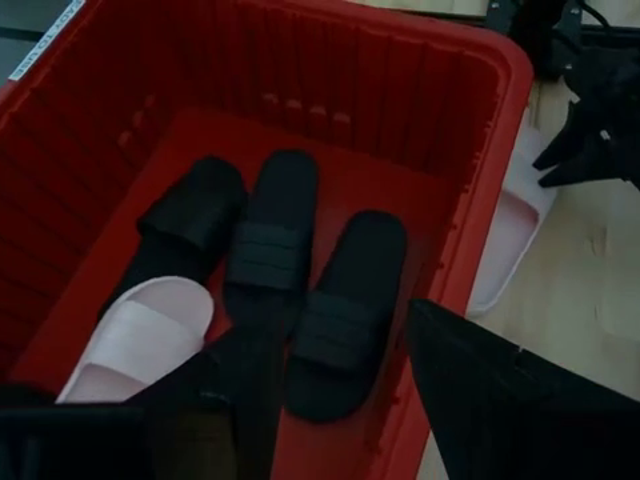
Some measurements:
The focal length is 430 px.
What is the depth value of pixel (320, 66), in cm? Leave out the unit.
45.4
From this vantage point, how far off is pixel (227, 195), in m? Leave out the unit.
0.495
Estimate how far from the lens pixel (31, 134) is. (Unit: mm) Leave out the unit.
390
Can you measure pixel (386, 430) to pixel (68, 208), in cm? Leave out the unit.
39.6
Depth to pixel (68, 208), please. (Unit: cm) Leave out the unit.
45.6
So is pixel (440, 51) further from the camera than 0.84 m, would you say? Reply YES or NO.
NO
